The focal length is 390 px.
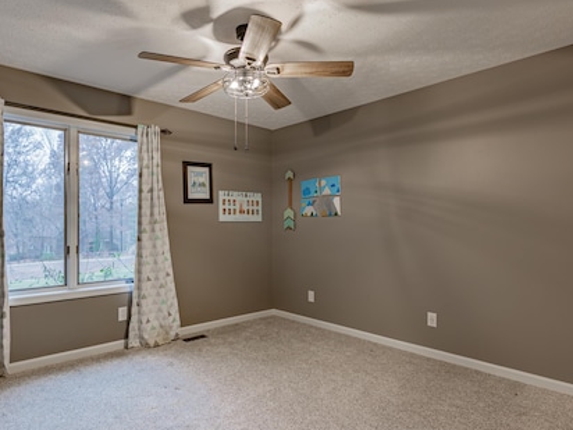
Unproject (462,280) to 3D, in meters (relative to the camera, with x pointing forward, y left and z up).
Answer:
(3.31, -1.43, -0.54)

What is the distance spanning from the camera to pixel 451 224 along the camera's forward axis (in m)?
3.39

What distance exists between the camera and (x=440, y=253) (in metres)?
3.44

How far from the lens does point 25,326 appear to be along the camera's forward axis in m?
2.92

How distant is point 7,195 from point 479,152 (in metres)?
3.79

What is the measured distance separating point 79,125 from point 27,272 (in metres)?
1.32

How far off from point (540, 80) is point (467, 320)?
6.17ft

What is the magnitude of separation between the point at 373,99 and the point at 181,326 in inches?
118

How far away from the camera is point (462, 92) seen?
3.34 m

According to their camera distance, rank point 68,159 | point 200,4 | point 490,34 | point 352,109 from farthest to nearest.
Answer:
point 352,109 > point 68,159 > point 490,34 > point 200,4

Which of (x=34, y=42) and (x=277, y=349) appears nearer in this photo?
(x=34, y=42)

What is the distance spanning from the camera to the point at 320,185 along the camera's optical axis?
4410 mm

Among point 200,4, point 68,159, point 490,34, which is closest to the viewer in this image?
point 200,4

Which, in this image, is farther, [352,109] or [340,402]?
[352,109]

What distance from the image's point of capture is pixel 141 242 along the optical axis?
3539mm

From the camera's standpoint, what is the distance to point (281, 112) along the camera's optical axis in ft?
13.7

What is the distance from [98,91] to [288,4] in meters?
2.08

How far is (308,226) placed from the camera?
453 cm

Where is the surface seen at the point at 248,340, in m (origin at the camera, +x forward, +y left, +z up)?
(3.81, 0.39, -1.25)

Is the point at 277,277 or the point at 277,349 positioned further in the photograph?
the point at 277,277

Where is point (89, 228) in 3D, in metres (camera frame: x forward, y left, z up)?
(3.40, 1.80, -0.13)

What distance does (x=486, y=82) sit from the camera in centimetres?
322

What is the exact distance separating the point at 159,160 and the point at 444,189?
2604 millimetres
